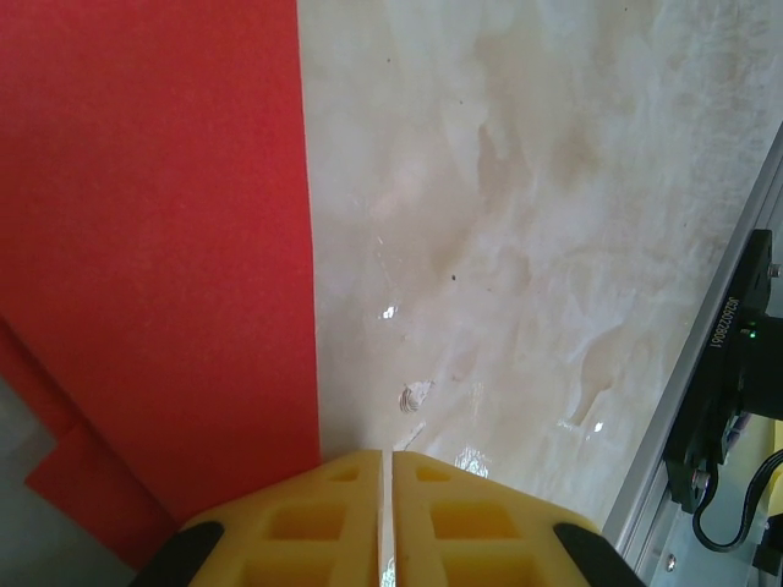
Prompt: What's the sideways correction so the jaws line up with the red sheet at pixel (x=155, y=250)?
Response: For the red sheet at pixel (x=155, y=250): 30 millimetres to the left.

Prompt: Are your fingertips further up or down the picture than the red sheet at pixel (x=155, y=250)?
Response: In the picture, the fingertips appear further down.

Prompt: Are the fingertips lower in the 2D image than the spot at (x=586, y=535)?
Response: No.

